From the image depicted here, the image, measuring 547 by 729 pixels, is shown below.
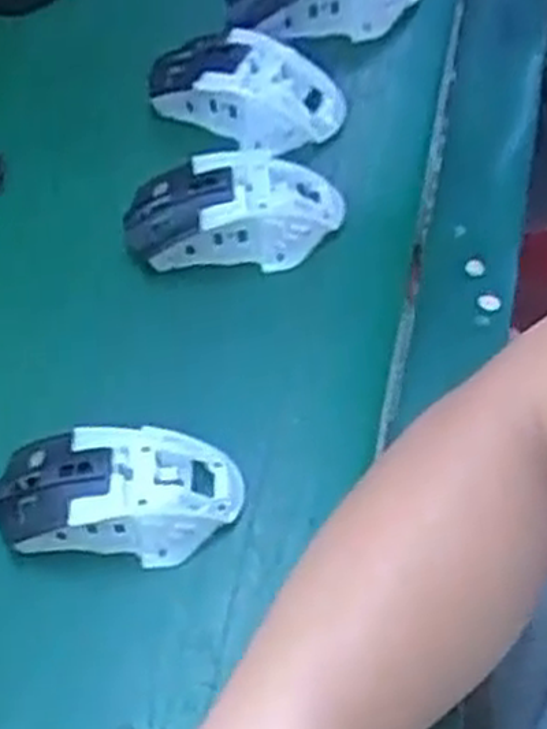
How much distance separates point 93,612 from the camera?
486 mm

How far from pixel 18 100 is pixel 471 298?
0.33 m

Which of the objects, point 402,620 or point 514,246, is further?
point 514,246

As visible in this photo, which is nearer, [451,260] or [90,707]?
[90,707]

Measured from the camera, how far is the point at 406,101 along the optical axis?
66.6cm

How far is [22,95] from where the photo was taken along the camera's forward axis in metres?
0.71

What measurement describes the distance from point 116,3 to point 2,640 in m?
0.46

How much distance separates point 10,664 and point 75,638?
3.2 cm

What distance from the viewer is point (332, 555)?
0.41 m

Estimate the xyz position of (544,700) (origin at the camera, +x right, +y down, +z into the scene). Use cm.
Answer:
(13.8, 17.0, 53.3)

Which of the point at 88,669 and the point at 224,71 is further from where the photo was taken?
the point at 224,71

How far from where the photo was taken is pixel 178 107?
2.117 ft

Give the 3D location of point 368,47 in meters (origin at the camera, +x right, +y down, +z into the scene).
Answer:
(0.055, -0.185, 0.680)

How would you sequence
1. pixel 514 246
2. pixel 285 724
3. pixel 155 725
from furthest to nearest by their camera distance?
1. pixel 514 246
2. pixel 155 725
3. pixel 285 724

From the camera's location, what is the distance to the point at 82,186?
2.173 ft

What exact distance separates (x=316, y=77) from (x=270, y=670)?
0.38 m

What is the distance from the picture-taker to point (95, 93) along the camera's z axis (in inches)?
28.68

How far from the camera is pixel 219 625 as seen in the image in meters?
0.47

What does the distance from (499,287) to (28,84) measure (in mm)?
339

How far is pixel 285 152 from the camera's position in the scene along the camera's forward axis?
0.63m

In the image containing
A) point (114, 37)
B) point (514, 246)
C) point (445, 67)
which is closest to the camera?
point (514, 246)

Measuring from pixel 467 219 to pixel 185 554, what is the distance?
0.791 ft

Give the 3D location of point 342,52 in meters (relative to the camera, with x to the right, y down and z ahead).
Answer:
(0.040, -0.182, 0.676)
